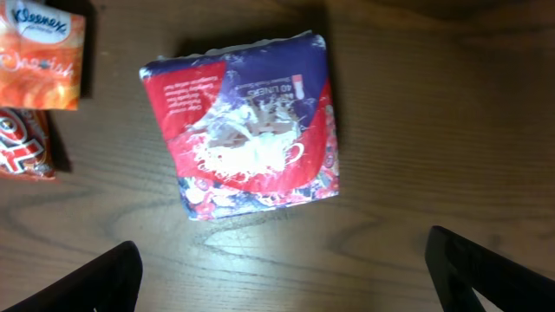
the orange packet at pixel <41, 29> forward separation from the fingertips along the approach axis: 14.1cm
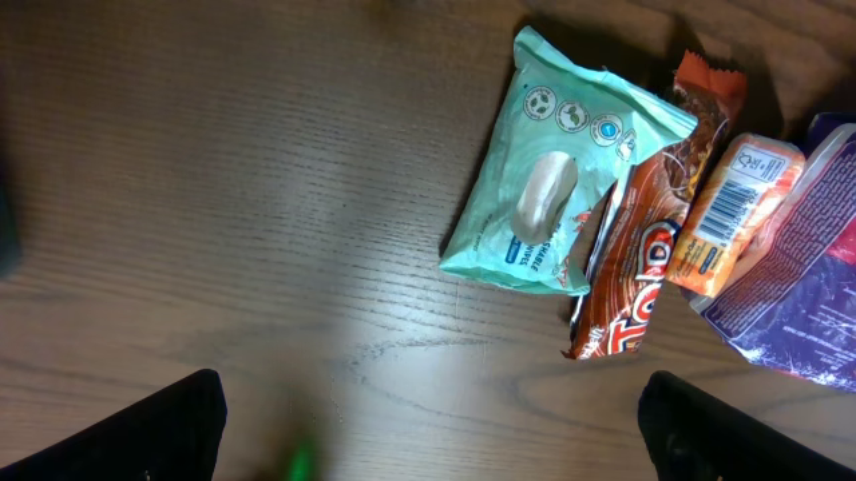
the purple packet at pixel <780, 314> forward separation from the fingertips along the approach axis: 10.1cm
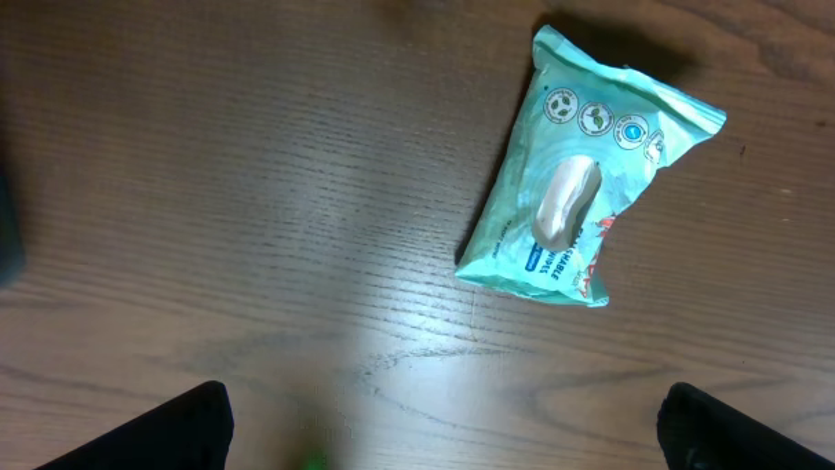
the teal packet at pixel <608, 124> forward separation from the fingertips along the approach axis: 11.4cm
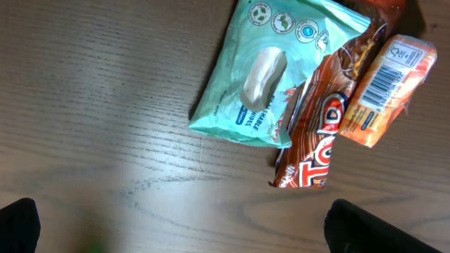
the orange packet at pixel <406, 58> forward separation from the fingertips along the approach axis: 12.3cm
